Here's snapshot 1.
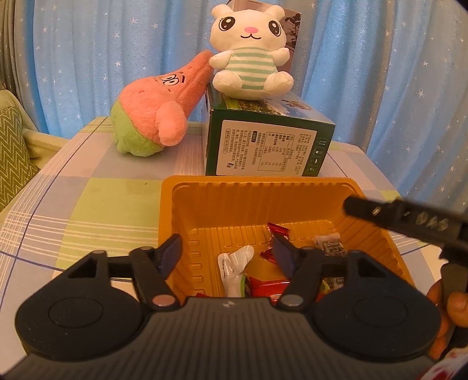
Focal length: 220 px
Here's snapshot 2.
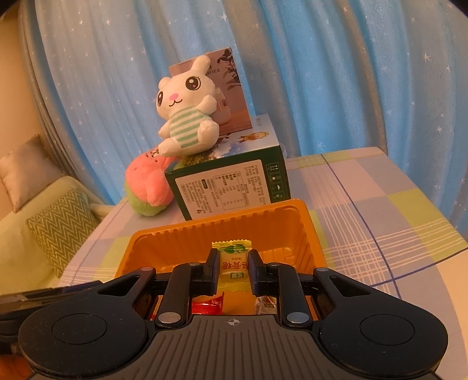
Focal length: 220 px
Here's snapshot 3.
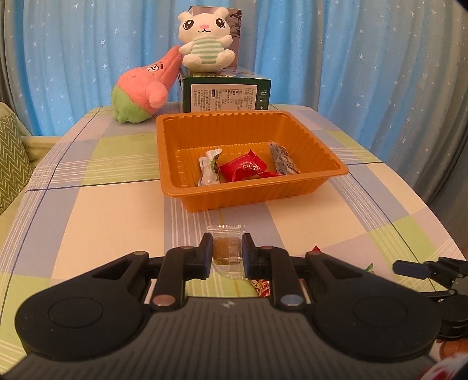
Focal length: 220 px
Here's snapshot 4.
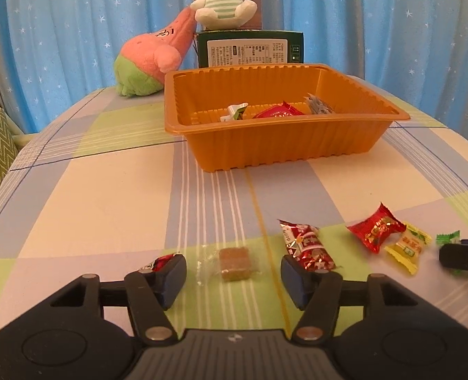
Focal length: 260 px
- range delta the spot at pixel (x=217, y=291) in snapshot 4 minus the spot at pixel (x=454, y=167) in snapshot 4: -0.113 m
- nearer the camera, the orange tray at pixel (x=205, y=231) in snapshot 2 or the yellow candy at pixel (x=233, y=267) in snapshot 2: the yellow candy
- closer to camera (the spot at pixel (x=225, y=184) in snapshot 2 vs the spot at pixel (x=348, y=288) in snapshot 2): the spot at pixel (x=348, y=288) in snapshot 2
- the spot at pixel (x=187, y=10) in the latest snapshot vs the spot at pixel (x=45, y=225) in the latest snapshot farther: the spot at pixel (x=187, y=10) in the latest snapshot
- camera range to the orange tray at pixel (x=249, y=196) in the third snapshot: 0.294 m
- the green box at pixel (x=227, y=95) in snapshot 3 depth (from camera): 0.460 m
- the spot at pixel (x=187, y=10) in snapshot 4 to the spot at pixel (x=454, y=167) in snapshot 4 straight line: 0.612 m
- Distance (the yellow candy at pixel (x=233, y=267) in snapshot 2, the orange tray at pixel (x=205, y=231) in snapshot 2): 0.183 m
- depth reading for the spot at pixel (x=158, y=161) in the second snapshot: 0.482 m
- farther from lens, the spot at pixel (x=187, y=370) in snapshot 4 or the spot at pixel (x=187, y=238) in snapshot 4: the spot at pixel (x=187, y=238) in snapshot 4
